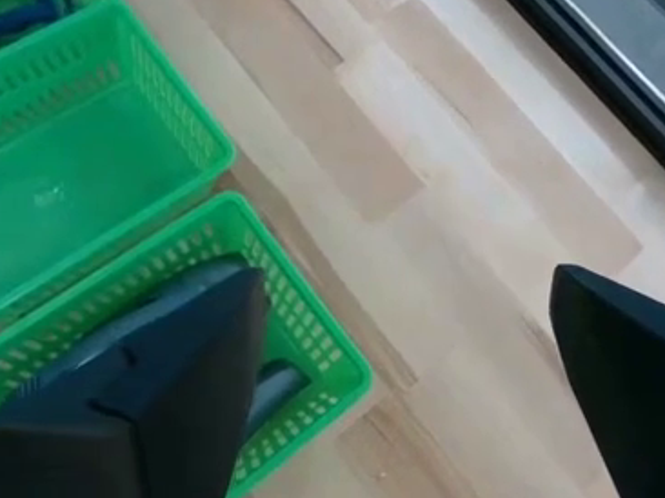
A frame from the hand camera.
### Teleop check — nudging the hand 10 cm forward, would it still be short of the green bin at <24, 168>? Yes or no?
yes

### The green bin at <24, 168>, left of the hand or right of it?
From what I can see, left.

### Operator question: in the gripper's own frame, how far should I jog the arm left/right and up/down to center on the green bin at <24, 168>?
It's 19.6 cm to the left and 4.0 cm down in the gripper's frame.

